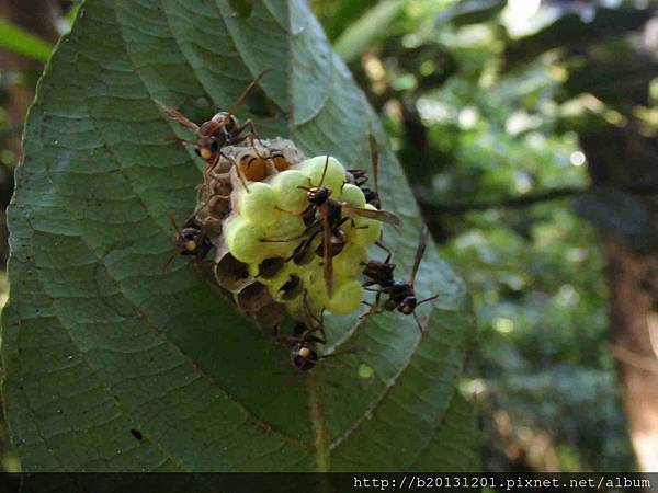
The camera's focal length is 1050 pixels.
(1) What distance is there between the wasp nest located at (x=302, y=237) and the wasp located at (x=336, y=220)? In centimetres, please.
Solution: Just about 0.6 centimetres.
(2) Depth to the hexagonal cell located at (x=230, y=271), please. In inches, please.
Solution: About 6.3 inches from the camera.
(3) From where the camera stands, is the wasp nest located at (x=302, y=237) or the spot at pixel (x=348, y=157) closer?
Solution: It's the wasp nest located at (x=302, y=237).
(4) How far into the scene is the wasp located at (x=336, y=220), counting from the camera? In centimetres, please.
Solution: Roughly 15.0 centimetres.
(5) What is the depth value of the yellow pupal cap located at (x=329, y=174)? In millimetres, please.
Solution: Around 152 millimetres.
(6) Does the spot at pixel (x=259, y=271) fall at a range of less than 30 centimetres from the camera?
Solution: yes
